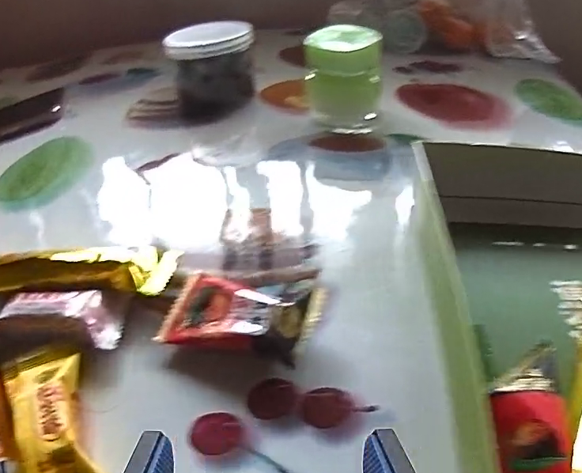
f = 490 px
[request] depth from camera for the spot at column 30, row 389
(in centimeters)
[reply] 16.5 centimeters.
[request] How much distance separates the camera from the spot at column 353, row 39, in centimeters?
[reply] 32.0 centimeters.
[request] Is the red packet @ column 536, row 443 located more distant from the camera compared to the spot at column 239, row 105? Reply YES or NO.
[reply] NO.
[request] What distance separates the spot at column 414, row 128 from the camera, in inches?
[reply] 13.5 inches.
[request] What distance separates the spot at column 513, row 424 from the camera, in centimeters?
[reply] 13.6 centimeters.
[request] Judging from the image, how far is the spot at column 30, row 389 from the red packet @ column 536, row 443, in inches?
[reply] 7.3 inches.
